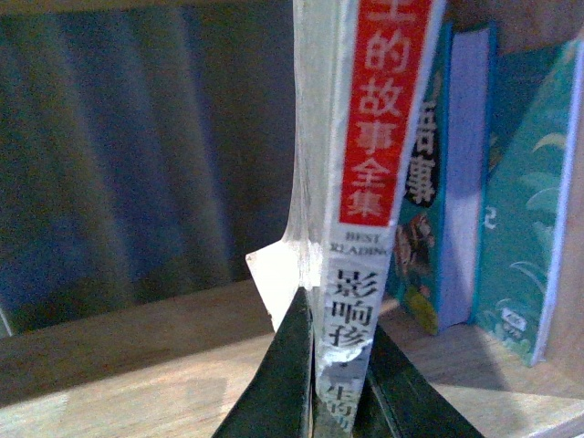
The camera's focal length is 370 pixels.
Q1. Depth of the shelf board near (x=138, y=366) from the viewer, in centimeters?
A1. approximately 34.2 centimeters

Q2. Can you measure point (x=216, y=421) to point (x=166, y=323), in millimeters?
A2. approximately 173 millimeters

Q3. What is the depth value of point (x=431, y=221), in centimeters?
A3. approximately 28.5 centimeters

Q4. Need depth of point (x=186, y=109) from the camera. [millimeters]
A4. approximately 462 millimeters

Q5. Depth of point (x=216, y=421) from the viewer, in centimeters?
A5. approximately 26.6 centimeters

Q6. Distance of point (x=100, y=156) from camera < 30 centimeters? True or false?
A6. false

